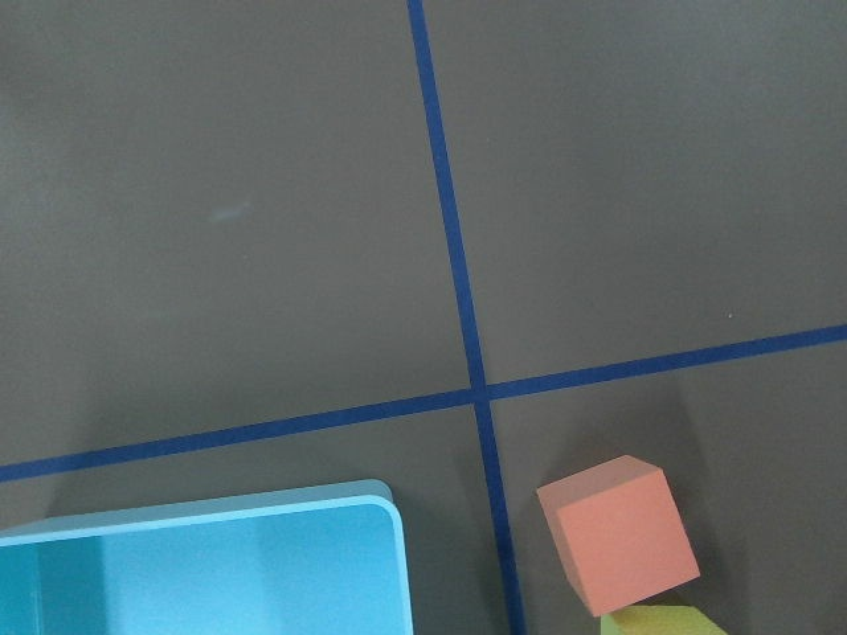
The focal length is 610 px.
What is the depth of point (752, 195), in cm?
41.0
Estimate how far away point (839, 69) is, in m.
0.418
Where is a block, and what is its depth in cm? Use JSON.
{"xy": [613, 515], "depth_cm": 33.7}
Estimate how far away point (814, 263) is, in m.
0.408
